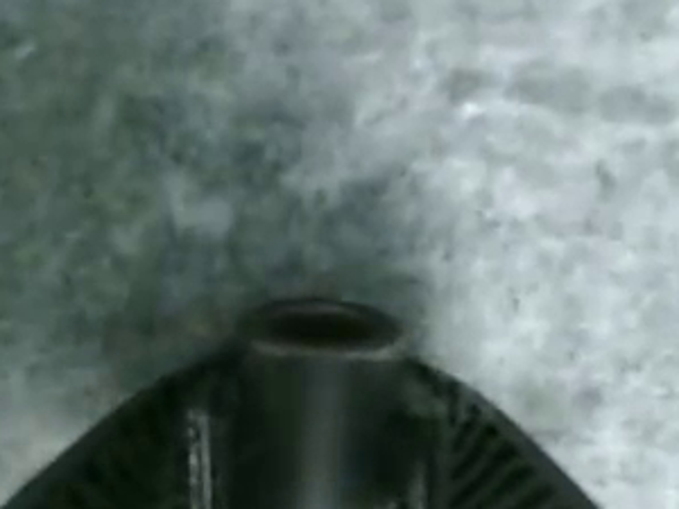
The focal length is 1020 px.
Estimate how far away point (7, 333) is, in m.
0.114
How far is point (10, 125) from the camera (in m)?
0.112
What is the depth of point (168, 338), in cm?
11.6
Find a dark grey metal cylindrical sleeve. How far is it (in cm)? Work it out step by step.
Pixel: (320, 363)
Opposite edges: (232, 469), (392, 482)
Size in pixels = √((392 - 232)² + (482 - 469)²) = 161 px
Actual size ≈ 1.7 cm
Distance from the camera = focal length · actual size / size in pixels = 1020 · 1.7 / 161 = 10.8 cm
